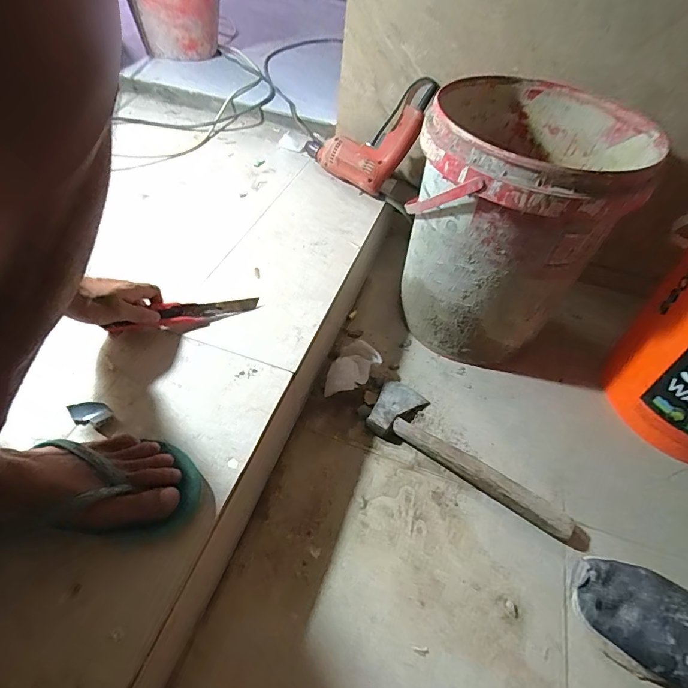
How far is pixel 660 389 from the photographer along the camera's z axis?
0.65m

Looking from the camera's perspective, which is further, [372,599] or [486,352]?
[486,352]

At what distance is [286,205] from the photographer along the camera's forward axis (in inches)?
33.03

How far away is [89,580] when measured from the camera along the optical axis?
1.262 ft

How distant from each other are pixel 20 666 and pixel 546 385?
2.518 feet

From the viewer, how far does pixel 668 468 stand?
66.9cm

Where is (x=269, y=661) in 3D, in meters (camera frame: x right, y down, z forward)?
(-0.080, 0.341, 0.459)

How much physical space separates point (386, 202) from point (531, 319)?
371 mm

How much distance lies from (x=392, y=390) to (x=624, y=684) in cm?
44.1

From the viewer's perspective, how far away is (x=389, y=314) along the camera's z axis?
32.59 inches

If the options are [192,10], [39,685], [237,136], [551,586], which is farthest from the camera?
[192,10]

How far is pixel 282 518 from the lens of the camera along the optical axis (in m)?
0.56

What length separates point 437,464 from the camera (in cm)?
63.2

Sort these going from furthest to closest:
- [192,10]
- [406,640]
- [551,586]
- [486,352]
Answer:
1. [192,10]
2. [486,352]
3. [551,586]
4. [406,640]

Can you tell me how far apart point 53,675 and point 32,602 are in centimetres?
6.3

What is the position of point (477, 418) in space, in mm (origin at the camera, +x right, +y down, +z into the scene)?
(217, 120, 693)

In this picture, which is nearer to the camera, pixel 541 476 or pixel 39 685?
pixel 39 685

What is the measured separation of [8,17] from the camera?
0.19 meters

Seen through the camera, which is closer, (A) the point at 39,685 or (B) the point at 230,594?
(A) the point at 39,685

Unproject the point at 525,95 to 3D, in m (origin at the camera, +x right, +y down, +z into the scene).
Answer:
(0.313, -0.427, 0.736)

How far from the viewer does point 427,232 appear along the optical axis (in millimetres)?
664

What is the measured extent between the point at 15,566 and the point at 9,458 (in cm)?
9.9

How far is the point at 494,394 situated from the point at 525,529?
0.22 m
